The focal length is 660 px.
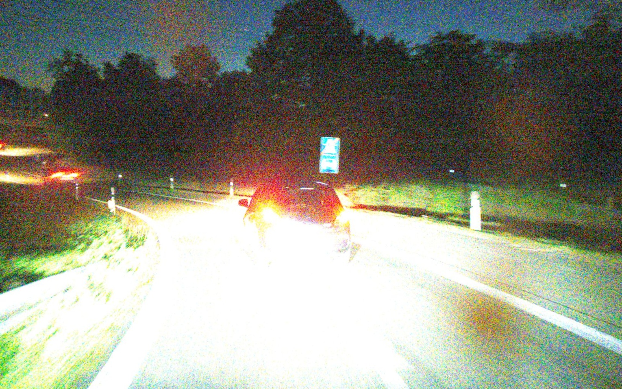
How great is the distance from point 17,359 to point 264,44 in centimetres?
4062

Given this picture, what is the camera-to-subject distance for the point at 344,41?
145 ft

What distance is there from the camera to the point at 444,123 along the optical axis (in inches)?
1247

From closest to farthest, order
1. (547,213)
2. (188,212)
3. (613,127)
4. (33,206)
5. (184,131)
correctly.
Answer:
(613,127), (188,212), (33,206), (547,213), (184,131)

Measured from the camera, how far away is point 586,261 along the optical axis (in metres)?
11.9

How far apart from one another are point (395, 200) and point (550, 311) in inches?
1302

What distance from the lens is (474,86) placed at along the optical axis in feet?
100

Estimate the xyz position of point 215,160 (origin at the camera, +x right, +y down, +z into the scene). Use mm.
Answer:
(-11032, -3771, 75993)

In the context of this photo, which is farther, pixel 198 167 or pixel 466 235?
pixel 198 167

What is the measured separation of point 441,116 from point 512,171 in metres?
23.7

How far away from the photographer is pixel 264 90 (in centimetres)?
4451

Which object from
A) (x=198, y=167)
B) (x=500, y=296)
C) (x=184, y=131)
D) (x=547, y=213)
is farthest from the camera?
(x=184, y=131)

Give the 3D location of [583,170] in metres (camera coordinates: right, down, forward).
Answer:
(20.12, -1.68, 48.24)

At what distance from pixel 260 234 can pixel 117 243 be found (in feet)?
9.46

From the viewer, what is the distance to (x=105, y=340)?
19.2ft

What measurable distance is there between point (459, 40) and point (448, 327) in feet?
89.5

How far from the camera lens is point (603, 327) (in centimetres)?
679

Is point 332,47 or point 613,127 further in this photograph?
point 332,47

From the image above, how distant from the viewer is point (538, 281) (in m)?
9.72

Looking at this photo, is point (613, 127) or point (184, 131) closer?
point (613, 127)

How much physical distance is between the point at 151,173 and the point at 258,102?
34527 millimetres

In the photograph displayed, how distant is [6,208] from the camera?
31675 millimetres

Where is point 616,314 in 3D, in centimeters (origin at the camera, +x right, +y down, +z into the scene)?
(344, 129, 739)
